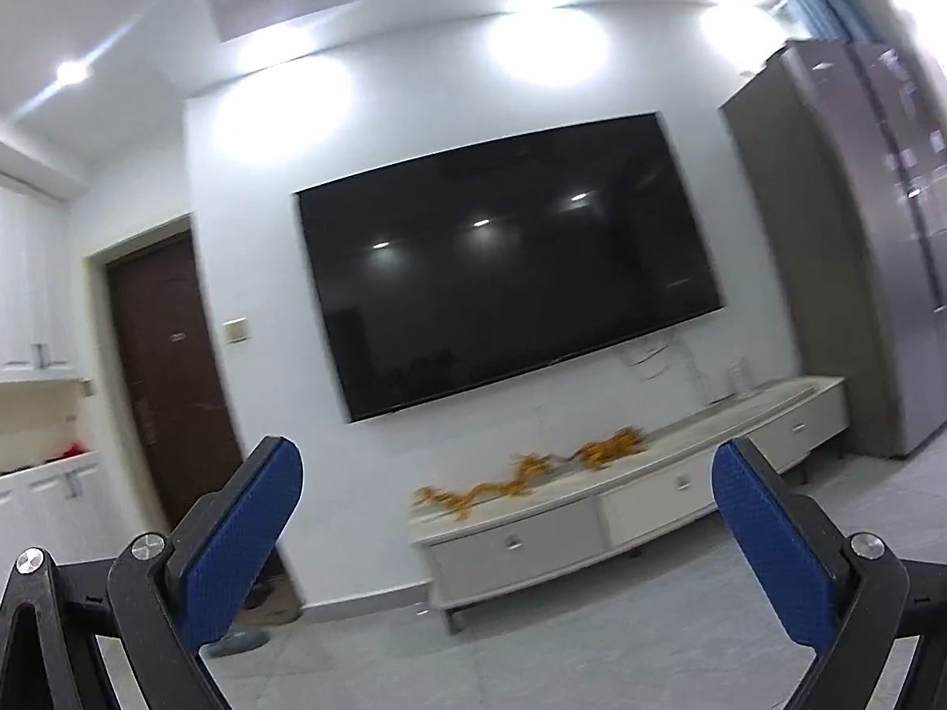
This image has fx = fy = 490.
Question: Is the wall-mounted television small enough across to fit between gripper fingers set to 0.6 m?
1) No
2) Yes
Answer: 1)

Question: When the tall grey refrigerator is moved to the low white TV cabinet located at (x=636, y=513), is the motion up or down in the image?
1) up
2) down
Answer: 2)

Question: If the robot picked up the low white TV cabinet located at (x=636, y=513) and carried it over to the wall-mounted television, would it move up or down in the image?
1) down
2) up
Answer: 2)

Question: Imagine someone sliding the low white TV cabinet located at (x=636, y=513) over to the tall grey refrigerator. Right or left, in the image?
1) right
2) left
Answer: 1)

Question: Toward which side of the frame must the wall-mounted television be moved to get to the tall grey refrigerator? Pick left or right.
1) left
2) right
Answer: 2)

